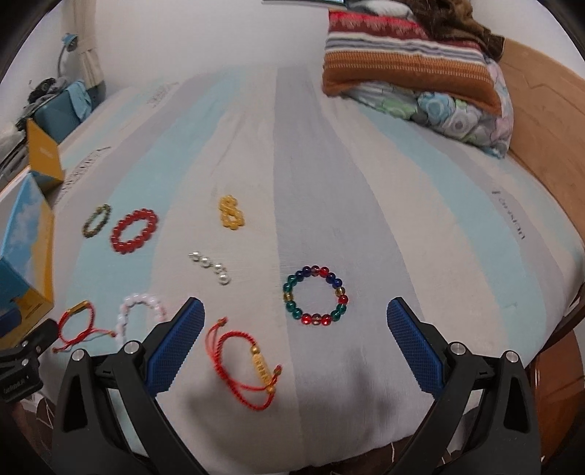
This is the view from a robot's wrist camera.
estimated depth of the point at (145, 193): 29.5 cm
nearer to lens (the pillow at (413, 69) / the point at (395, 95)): the pillow at (413, 69)
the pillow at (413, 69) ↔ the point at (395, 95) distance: 13.2 cm
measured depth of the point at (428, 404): 14.2 cm
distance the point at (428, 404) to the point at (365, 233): 21.2 cm
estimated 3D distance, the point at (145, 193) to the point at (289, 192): 23.2 cm
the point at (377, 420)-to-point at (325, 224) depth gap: 13.7 cm
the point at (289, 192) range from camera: 31.0 cm
